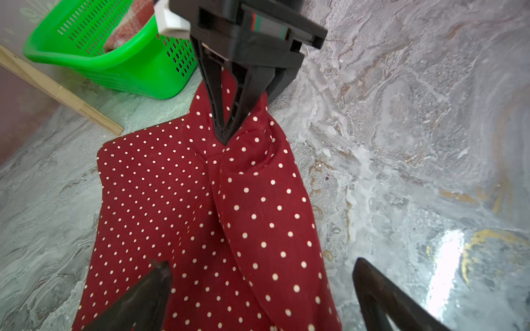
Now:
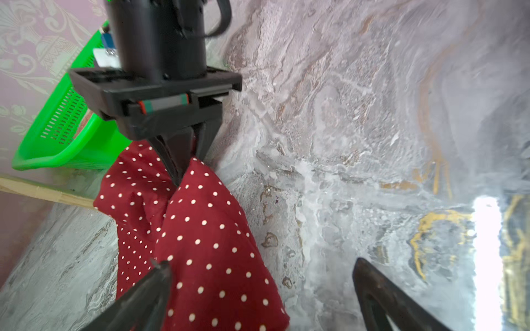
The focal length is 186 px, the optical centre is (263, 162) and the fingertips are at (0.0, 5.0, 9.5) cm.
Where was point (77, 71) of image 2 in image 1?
out of view
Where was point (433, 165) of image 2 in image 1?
[498, 188]
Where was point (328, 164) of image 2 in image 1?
[389, 157]
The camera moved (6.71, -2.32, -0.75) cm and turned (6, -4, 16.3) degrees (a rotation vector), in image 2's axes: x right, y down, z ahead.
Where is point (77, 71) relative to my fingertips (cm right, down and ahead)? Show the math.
In image 1: out of view, so can't triangulate
Estimated depth ≈ 12.0 cm
Right of the camera ≈ -12.0 cm
Down from the camera ≈ -5.5 cm
From the fingertips = (right, down, depth) − fingertips = (-12.0, -5.5, 12.0) − (0.0, 5.0, 9.5) = (-12.0, -10.5, 2.5) cm
If I closed now, would that point be between the fingertips? no
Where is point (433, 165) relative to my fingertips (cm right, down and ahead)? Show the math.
In image 1: (498, 188)
Lens distortion: small
Without the rotation = (498, 188) rotated by (-6, 4, -16.3) degrees = (536, 135)
Disparity in x = 536 − 433 = 103 px
Pixels from centre = 536 − 263 = 273 px
Depth = (focal length × move right − pixels from centre × move ahead) / disparity = (186 × 6.71 − 273 × (-0.75)) / 103 = (1248.06 − (-204.75)) / 103 = 1452.81 / 103 = 14.1 cm
Right of the camera = (x − centre x) × depth / focal length = (433 − 263) × 14.1 / 186 = 12.9 cm
Down from the camera = (y − centre y) × depth / focal length = (165 − 162) × 14.1 / 186 = 0.2 cm
From the fingertips = (right, down, depth) − fingertips = (12.9, 0.2, 14.1) − (0.0, 5.0, 9.5) = (12.9, -4.8, 4.6) cm
If I closed now, would that point be between the fingertips? no
